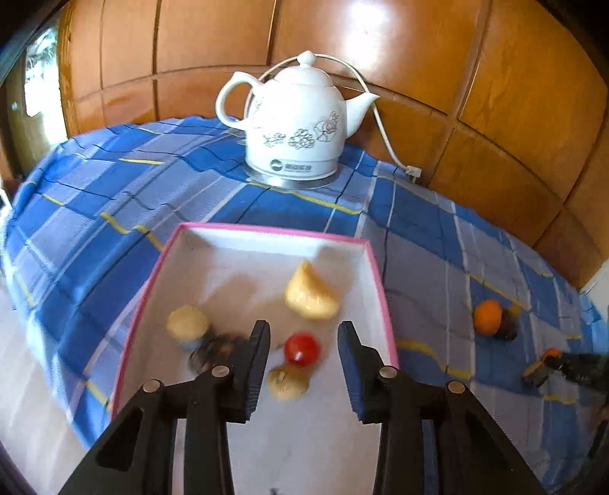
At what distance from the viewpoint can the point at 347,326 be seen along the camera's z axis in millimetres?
109

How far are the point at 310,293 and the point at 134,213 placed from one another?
0.249 meters

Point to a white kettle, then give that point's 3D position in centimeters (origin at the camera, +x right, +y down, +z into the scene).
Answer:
(295,126), at (-0.9, -17.5, 25.7)

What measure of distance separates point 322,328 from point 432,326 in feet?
0.386

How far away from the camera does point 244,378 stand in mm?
75

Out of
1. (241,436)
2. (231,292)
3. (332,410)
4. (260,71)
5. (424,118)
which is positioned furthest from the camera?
(260,71)

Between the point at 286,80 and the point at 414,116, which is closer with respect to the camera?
the point at 286,80

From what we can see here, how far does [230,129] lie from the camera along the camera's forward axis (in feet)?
1.486

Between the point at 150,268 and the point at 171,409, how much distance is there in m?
0.184

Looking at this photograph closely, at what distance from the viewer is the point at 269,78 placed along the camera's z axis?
37.1 centimetres

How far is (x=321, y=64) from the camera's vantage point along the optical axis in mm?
331

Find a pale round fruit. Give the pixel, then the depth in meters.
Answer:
(187, 322), 0.148 meters

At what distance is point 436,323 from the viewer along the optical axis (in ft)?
0.691

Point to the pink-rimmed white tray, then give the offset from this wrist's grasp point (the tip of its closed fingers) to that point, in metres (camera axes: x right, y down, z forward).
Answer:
[349,270], offset (0.046, -0.030, 0.099)

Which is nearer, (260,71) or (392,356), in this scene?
(392,356)

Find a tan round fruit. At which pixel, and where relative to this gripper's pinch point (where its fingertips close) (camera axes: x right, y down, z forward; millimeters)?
(287, 383), offset (-9, 39, 3)

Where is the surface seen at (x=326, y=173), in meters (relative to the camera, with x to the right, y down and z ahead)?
(0.035, -0.138, 0.332)

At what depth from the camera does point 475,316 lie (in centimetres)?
21.5

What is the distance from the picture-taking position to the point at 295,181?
32.0cm

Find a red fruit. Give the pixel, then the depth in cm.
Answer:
[302, 348], 15.3 cm

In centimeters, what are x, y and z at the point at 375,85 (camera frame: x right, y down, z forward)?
(14.0, -34.6, 33.6)

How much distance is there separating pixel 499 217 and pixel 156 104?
3.252 ft
